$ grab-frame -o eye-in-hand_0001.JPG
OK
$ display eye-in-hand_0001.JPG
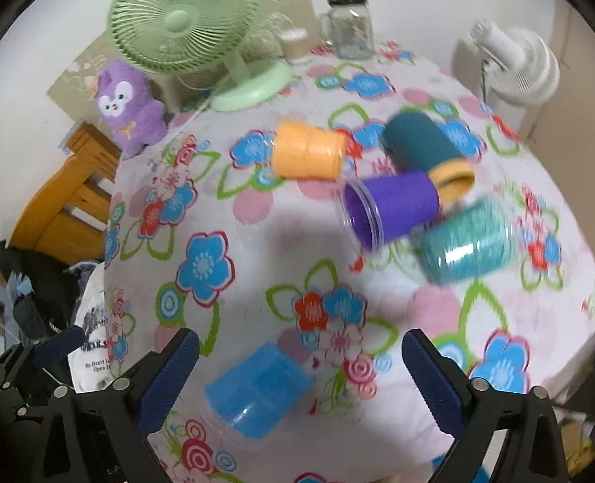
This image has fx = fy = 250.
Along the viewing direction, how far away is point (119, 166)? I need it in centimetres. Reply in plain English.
45.9cm.

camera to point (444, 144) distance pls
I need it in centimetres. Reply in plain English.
Somewhere near 20.6cm.

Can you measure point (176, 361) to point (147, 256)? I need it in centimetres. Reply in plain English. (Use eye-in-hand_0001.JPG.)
29.1cm or so.

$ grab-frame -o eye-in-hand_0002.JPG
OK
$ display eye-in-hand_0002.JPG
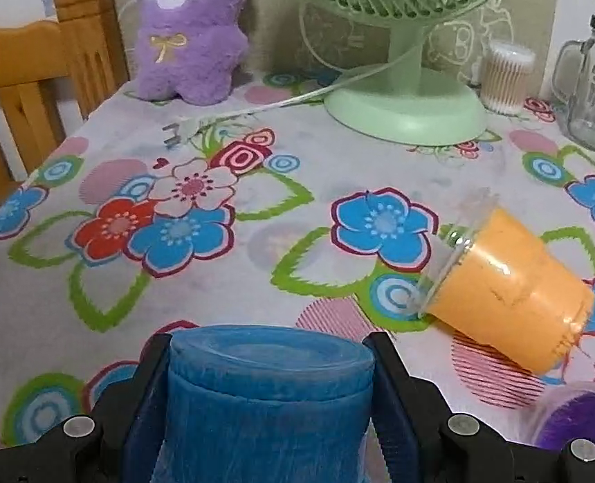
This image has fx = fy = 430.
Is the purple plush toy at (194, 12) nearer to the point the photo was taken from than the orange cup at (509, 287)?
no

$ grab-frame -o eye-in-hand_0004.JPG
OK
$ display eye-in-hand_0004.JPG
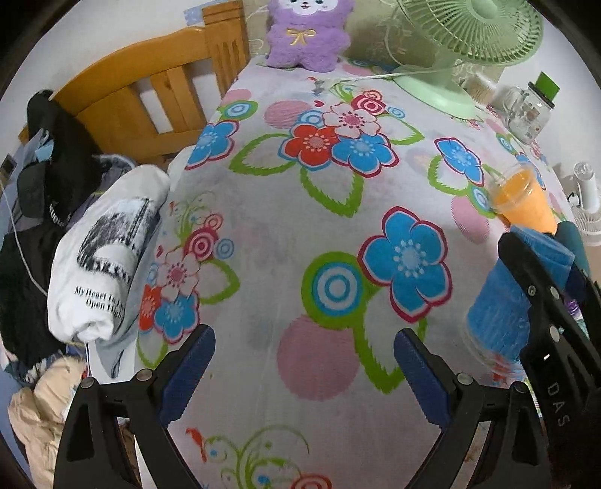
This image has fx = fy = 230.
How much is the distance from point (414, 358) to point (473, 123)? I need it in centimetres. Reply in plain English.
Just about 42.0cm.

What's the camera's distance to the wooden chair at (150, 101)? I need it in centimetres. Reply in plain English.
It's roughly 38.8cm from the lens.

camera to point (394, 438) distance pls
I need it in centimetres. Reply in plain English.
Roughly 12.5cm.

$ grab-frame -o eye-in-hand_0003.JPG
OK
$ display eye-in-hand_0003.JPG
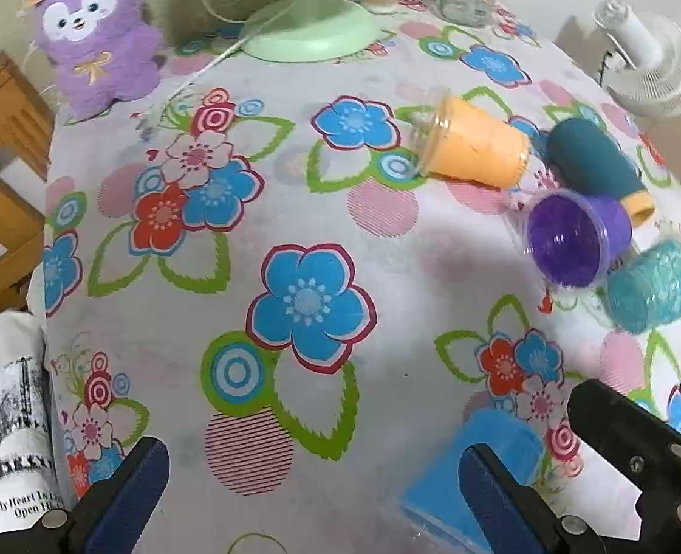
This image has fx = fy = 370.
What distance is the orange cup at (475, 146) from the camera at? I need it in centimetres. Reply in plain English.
The camera is 24.9cm from the orange cup at (475, 146).

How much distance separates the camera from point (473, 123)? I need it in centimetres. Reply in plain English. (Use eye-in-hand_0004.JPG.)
It's 26.5cm away.

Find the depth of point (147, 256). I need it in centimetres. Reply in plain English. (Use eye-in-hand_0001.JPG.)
It's about 31.7cm away.

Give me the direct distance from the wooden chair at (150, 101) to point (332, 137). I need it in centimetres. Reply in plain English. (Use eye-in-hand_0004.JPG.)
53.8cm

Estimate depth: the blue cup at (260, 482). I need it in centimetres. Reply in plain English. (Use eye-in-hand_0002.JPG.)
7.8cm or so.

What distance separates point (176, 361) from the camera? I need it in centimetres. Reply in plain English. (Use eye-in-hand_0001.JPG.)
I'd estimate 8.3cm.

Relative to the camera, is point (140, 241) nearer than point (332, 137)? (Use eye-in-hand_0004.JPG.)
no

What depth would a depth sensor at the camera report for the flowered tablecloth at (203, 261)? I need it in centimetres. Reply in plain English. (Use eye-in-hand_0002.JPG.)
Somewhere near 26.5cm.

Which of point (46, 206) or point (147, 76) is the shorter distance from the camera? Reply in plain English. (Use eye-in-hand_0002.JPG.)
It looks like point (46, 206) is nearer.

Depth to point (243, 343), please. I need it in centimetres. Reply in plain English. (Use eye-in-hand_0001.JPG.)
Close to 23.5cm.

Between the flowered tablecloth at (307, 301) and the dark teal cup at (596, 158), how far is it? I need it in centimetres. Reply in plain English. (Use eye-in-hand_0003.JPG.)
Roughly 27.6cm.

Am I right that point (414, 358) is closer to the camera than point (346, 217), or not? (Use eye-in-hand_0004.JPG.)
yes

